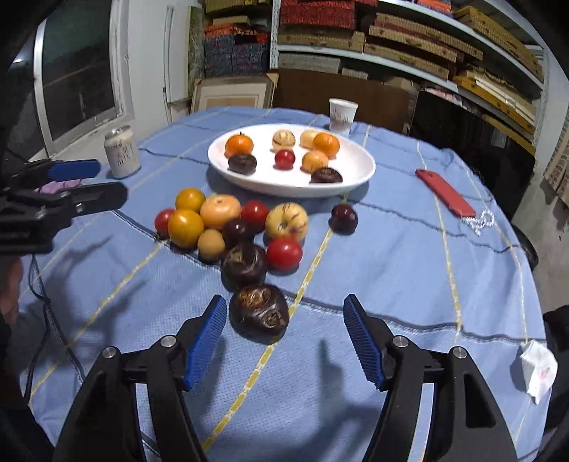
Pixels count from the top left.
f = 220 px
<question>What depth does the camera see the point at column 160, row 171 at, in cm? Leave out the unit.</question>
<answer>32.4</answer>
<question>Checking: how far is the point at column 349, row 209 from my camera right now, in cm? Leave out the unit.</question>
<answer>22.8</answer>
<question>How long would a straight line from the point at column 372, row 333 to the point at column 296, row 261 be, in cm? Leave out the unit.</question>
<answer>11.0</answer>
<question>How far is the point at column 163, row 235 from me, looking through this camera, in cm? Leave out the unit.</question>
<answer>20.9</answer>
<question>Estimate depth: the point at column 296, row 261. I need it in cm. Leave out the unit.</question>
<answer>18.5</answer>
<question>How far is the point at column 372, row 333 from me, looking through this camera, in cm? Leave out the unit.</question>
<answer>8.1</answer>
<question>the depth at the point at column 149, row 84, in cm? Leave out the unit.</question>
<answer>93.0</answer>
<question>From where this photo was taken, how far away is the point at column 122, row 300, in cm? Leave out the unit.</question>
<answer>15.7</answer>
